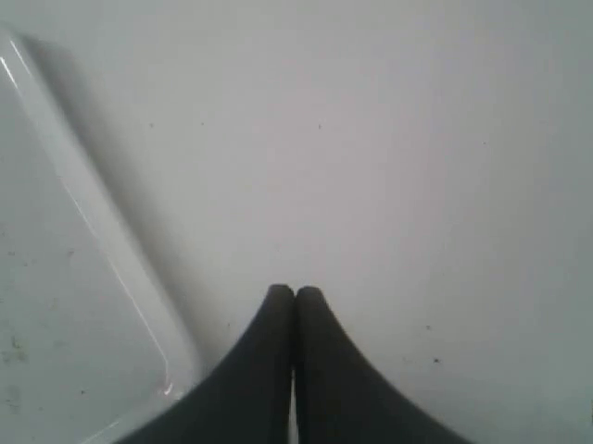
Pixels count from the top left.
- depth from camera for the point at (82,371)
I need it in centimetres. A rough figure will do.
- 24 cm from the camera.
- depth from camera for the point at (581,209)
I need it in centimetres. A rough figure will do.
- 30 cm from the camera.
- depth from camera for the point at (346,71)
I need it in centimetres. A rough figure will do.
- 30 cm from the camera.
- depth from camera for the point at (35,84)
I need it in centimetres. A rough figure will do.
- 26 cm from the camera.
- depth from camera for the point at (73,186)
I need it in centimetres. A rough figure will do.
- 26 cm from the camera.
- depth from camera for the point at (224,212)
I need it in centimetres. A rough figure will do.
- 27 cm from the camera.
